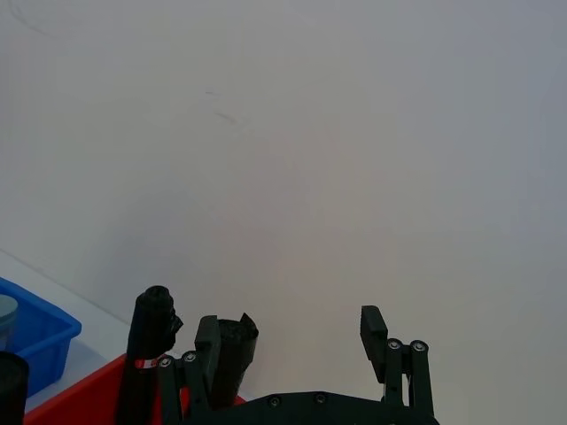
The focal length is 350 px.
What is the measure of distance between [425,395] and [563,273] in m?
0.317

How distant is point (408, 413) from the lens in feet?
0.350

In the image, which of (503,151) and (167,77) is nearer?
(503,151)

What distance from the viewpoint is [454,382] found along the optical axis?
38.9 cm

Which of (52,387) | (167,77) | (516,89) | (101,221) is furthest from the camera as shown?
(101,221)

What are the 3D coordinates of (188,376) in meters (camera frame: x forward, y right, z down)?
(0.131, -0.035, 0.062)

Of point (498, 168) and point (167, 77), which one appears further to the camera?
point (167, 77)

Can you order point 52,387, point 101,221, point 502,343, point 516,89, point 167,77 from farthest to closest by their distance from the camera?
point 101,221, point 167,77, point 52,387, point 502,343, point 516,89

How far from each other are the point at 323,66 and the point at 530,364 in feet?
1.284

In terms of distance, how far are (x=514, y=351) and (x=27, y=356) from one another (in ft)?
1.649

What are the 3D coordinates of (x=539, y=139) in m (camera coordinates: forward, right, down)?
(0.336, 0.252, -0.072)

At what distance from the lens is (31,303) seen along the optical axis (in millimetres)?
423

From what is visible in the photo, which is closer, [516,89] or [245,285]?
[516,89]

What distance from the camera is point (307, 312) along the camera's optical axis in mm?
441

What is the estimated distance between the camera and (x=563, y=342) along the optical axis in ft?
1.143

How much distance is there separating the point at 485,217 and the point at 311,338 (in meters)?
0.248

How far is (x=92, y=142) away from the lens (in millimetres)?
530

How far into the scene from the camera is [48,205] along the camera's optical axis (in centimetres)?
57.6

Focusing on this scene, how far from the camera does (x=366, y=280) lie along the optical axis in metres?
0.411

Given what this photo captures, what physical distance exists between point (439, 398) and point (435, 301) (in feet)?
0.381

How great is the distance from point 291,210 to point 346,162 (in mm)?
89

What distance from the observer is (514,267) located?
0.356m

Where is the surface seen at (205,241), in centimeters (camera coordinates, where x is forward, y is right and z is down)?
(48.1, -10.4, 3.9)
